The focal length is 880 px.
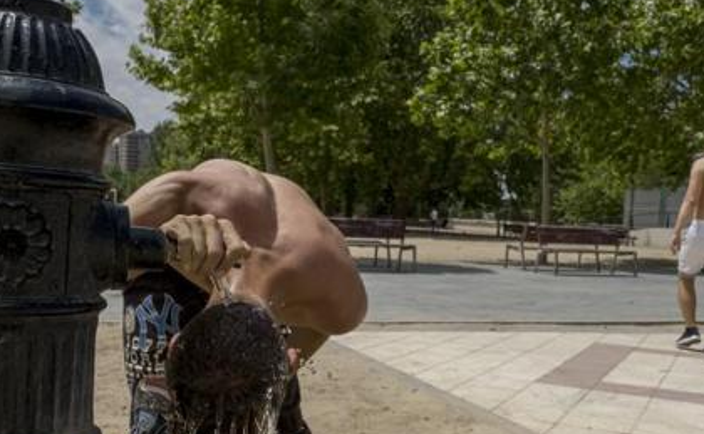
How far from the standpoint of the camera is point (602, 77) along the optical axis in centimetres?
1825

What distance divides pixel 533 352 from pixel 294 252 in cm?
524

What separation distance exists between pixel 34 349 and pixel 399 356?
18.3ft

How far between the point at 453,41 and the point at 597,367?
13313mm

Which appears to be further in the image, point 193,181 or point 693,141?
point 693,141

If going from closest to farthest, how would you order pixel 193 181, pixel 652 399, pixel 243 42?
pixel 193 181
pixel 652 399
pixel 243 42

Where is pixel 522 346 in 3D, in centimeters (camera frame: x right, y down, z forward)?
(141, 107, 726)

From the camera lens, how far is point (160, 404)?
2224 millimetres

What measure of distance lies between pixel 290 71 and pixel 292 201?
47.5ft

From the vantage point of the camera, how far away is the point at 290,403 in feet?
7.94

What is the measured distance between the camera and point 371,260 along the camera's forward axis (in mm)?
17108

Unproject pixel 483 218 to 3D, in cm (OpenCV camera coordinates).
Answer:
(1083, 15, 7221)

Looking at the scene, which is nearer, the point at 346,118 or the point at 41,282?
the point at 41,282

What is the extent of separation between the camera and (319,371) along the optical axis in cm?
596

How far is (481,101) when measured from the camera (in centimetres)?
1814

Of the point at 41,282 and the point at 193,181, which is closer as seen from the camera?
the point at 41,282

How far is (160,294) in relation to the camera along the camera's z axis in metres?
2.36

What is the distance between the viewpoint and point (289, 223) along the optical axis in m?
2.19

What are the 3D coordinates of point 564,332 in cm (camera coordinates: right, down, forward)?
(200, 109, 824)

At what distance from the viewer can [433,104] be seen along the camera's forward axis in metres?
19.0

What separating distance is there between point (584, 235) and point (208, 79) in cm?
770

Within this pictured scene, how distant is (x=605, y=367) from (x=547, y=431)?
2.05 metres

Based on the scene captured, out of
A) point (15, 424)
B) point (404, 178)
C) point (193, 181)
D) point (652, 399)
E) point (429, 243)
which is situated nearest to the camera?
point (15, 424)
